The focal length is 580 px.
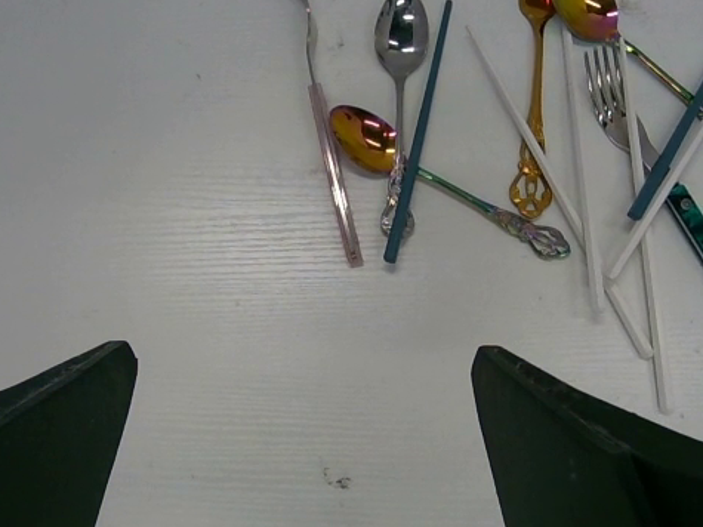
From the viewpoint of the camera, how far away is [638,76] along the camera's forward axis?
14.99 inches

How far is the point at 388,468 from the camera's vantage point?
31.9 cm

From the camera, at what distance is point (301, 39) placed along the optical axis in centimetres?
38.3

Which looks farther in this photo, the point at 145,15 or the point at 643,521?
the point at 145,15

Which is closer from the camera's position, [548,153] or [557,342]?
[557,342]

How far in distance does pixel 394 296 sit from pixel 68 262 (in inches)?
7.81

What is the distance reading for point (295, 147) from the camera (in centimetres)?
36.4

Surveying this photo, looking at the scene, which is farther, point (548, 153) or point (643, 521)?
point (548, 153)

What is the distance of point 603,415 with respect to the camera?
3.76 inches

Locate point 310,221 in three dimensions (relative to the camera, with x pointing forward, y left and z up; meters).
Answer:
(0.353, 0.025, 0.025)

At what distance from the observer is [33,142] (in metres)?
0.363

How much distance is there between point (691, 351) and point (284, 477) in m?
0.244

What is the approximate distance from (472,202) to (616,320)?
10.8 cm

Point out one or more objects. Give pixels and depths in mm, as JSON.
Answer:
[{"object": "silver fork", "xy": [324, 136], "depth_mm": 358}, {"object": "silver spoon", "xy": [400, 30], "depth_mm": 367}, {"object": "teal-handled fork", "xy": [700, 244], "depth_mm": 346}]

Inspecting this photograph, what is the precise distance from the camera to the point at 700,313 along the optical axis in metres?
0.343

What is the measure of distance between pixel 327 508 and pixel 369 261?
14.3 cm

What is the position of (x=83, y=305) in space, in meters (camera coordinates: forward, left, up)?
(0.337, 0.161, -0.025)

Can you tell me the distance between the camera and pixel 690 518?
0.206 ft
